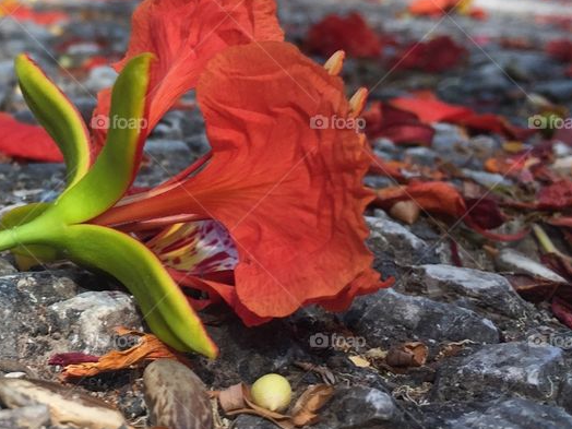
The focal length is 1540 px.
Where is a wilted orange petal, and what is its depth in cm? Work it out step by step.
Position in the image: (121, 358)
Endpoints: (62, 374), (167, 346)
Span in the image = √((167 - 62)² + (374 - 346)²) = 109 px
True span ≈ 1.7 cm
Depth = focal length × true span / span in the image = 1540 × 1.7 / 109 = 24.0 cm
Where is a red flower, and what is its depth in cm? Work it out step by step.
Position in the image: (269, 189)
Endpoints: (264, 320), (271, 43)
Span in the image = √((271 - 264)² + (320 - 43)²) = 277 px
True span ≈ 4.1 cm
Depth = focal length × true span / span in the image = 1540 × 4.1 / 277 = 22.8 cm
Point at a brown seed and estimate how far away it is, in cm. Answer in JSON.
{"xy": [179, 405], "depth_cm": 23.4}
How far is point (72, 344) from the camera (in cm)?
25.9
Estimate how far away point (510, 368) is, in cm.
25.1
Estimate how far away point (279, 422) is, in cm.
24.1
